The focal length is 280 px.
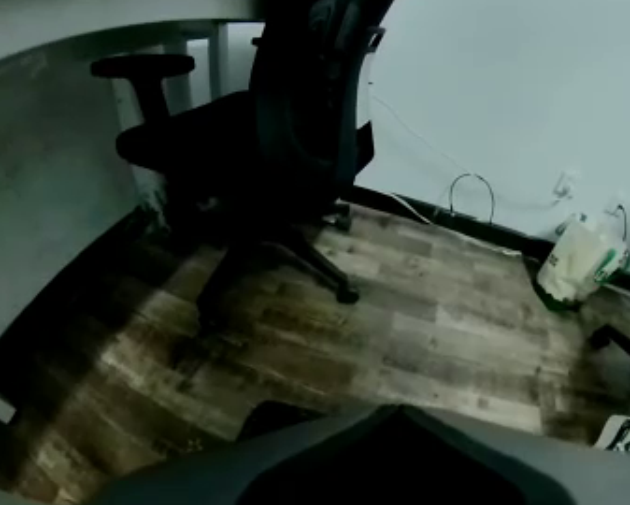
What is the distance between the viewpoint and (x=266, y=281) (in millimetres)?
924

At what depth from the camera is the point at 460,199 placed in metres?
1.03

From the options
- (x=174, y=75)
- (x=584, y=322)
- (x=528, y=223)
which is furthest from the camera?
(x=528, y=223)

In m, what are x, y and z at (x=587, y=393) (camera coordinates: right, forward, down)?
(0.822, 0.545, 0.450)

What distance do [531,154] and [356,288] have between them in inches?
31.80

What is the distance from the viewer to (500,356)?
0.69 metres

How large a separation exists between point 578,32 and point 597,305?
1079 millimetres

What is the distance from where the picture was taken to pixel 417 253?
102.6 cm

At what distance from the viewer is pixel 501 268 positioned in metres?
0.96

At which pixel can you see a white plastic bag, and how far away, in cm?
[580, 257], 67.8 cm

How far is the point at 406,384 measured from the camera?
652 millimetres

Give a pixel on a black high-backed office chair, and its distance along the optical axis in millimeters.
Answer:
(307, 73), 489 millimeters

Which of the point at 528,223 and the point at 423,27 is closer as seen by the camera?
the point at 423,27

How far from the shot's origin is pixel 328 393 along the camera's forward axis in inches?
25.57

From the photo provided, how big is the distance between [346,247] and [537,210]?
79.7 cm

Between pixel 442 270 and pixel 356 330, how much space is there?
424 mm

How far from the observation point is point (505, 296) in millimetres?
857

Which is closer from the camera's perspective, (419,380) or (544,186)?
(419,380)

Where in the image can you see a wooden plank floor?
(417, 318)

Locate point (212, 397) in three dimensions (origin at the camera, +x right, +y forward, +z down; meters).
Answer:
(-0.262, 0.649, 0.341)
